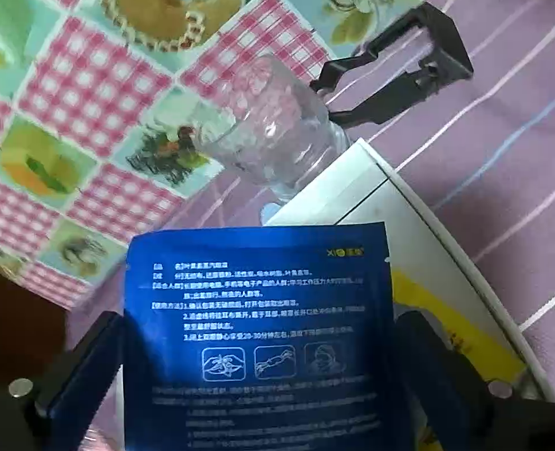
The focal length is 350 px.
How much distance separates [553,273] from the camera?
0.121 m

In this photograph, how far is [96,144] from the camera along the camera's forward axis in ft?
1.119

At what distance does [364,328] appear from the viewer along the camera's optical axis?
4.26 inches

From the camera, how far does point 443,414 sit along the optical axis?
0.234 ft

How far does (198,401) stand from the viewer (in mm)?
98

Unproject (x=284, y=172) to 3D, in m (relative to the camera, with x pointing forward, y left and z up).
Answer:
(0.232, -0.005, 0.035)

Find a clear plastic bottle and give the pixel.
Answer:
(275, 126)

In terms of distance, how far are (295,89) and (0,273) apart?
1.904 feet

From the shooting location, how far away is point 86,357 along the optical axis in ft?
0.264

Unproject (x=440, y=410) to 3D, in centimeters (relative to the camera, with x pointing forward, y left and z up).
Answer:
(7.3, -4.1, -4.6)

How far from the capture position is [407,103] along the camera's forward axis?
23.6cm

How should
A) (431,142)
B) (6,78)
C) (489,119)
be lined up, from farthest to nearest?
(6,78) → (431,142) → (489,119)

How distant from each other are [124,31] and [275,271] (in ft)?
0.878

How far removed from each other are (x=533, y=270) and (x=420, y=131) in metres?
0.127

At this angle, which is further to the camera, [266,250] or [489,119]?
[489,119]

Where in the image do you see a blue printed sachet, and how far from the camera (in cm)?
[263, 391], 10.0 cm

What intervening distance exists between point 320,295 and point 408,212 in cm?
11.1

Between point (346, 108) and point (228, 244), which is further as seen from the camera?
point (346, 108)

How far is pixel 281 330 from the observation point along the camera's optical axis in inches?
4.20
